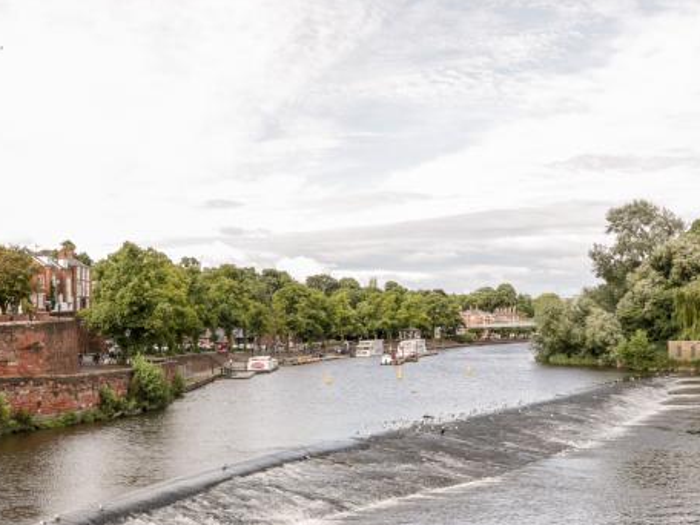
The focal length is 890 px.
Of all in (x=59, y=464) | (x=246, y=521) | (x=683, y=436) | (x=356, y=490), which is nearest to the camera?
(x=246, y=521)

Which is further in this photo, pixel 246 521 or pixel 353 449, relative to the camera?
pixel 353 449

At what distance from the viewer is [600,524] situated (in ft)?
92.1

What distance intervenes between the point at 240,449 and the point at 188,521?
16998mm

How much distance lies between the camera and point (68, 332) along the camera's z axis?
61.7 m

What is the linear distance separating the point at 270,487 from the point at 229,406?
117ft

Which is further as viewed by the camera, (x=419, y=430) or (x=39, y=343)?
(x=39, y=343)

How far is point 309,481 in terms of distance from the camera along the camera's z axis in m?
32.5

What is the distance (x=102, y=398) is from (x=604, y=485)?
3378 centimetres

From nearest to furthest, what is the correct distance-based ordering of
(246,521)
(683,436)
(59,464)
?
(246,521) → (59,464) → (683,436)

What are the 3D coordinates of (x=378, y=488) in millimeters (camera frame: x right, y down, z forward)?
(1049, 8398, 32665)

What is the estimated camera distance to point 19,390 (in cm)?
4927

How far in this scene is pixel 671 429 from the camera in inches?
2040

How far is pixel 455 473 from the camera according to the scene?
3649cm

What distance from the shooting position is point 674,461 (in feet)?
132

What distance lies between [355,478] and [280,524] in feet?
22.1

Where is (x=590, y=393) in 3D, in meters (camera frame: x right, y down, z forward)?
(17.89, 9.85, 67.23)

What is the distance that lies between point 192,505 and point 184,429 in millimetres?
24855

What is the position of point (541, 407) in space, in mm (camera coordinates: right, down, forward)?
(12232, 9348, 57523)

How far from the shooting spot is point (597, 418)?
55.3 metres

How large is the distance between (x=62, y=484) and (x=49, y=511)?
5.24 m

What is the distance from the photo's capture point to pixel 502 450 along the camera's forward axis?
41928 mm

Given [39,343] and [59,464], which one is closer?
[59,464]
